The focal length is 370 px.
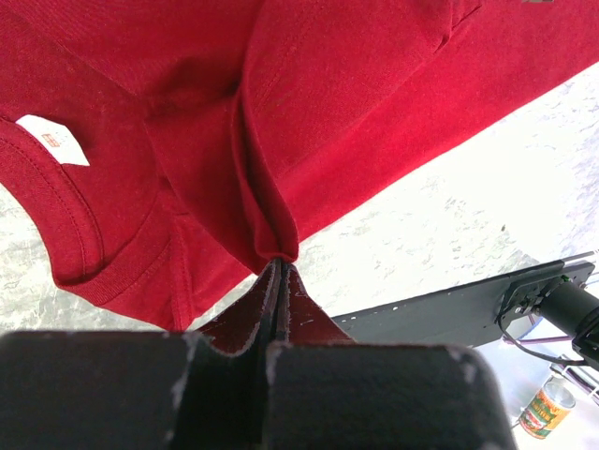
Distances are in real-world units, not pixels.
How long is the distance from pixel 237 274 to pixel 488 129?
23.3cm

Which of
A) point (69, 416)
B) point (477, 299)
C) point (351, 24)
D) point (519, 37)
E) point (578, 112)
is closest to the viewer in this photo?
point (69, 416)

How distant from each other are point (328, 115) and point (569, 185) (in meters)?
0.359

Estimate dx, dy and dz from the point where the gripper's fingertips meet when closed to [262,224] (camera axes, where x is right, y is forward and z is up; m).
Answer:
(-0.010, 0.013, 0.019)

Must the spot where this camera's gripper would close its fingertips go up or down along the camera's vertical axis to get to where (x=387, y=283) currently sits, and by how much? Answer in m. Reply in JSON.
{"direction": "down", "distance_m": 0.036}

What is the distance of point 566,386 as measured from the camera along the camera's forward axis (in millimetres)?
808

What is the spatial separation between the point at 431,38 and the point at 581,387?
2.781ft

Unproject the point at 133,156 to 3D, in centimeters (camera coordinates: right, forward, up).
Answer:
(-8.4, 18.6, 3.6)

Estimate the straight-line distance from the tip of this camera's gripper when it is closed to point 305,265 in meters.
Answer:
0.139

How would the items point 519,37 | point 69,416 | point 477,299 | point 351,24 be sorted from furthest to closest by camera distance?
point 477,299
point 519,37
point 351,24
point 69,416

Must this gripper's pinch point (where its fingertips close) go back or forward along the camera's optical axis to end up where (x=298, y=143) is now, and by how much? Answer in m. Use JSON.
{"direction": "forward", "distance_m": 0.048}

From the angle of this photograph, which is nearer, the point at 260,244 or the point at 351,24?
the point at 260,244

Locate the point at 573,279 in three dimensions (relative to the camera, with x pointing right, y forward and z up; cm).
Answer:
(40.9, 53.9, -7.8)

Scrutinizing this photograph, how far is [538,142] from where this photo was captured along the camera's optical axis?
34.0 cm

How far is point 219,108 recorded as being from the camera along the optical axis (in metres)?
0.176

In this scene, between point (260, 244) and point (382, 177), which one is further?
point (382, 177)

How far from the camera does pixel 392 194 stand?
288mm

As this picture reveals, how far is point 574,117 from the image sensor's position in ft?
1.132

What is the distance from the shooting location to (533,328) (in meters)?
0.587

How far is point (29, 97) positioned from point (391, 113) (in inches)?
7.71

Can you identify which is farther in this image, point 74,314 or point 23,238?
point 74,314

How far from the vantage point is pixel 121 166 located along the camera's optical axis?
7.32 inches

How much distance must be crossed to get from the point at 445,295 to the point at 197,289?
292 mm

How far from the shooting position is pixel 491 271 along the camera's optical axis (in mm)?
431

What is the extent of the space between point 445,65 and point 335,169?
9.9 centimetres

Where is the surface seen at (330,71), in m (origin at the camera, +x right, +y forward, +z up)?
(0.017, 0.187, 0.080)

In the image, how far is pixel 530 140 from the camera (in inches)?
13.07
